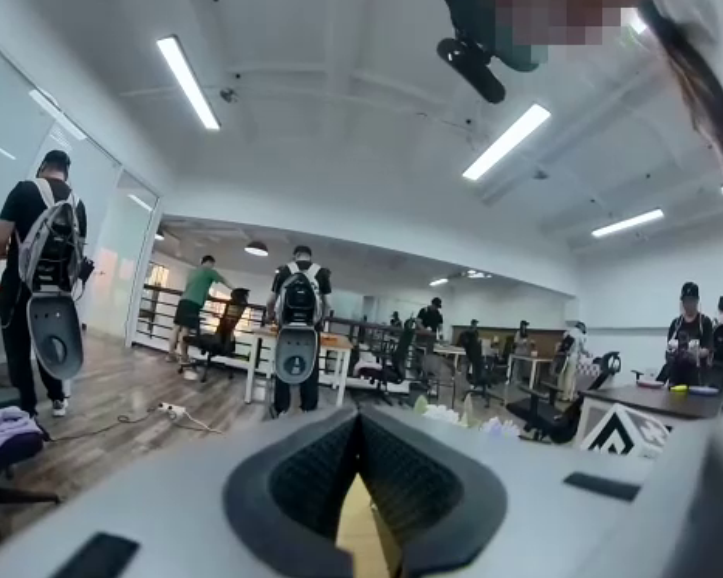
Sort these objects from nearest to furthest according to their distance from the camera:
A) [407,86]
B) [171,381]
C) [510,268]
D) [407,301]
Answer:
[171,381] < [407,86] < [510,268] < [407,301]

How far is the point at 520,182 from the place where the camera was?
2909 mm

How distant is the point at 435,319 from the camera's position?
15.193ft

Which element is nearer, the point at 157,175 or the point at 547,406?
the point at 547,406

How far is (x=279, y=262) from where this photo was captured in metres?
6.06

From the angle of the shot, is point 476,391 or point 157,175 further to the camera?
point 476,391

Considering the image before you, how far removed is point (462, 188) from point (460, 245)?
1.12 metres

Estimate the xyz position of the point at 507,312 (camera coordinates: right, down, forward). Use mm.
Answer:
(3514, 545, 5133)

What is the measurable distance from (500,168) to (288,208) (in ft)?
10.94

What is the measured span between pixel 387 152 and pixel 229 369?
4.04 meters

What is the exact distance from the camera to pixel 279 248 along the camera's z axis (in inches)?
239.05

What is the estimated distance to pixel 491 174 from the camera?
335.8cm

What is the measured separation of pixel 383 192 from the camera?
3.60 metres

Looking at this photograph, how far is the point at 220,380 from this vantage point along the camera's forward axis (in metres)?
2.40

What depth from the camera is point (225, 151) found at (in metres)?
3.26

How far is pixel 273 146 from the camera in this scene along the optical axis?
3.40 metres

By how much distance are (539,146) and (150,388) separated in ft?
17.33

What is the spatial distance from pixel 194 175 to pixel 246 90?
1632mm

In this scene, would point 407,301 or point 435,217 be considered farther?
point 407,301

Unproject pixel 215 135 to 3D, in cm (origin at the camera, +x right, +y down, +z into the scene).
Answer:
(-232.8, -250.7, 302.1)

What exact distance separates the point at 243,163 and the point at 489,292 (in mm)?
5797

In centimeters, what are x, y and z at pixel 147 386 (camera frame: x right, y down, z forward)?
(-204.6, 93.0, 165.1)

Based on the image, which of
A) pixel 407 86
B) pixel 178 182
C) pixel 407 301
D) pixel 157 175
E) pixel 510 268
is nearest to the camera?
pixel 407 86
